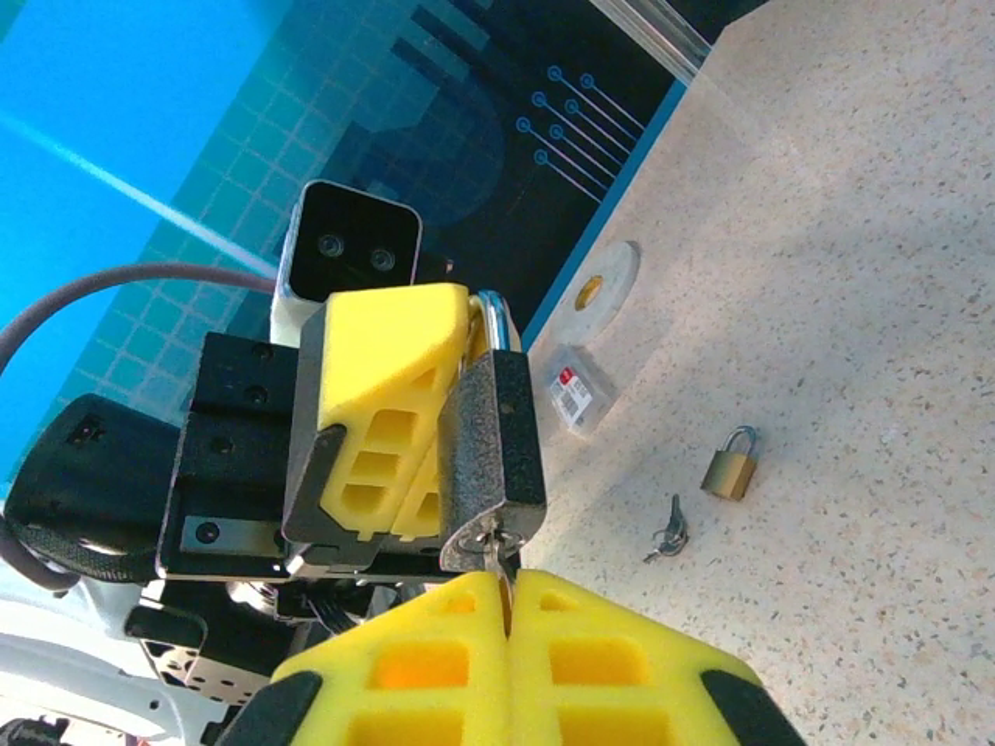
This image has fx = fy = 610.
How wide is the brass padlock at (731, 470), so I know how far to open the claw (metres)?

0.022m

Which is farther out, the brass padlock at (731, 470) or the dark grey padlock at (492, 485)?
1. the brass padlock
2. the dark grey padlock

1.

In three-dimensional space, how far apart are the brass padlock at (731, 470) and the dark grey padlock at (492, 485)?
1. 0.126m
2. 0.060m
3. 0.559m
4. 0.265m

4.

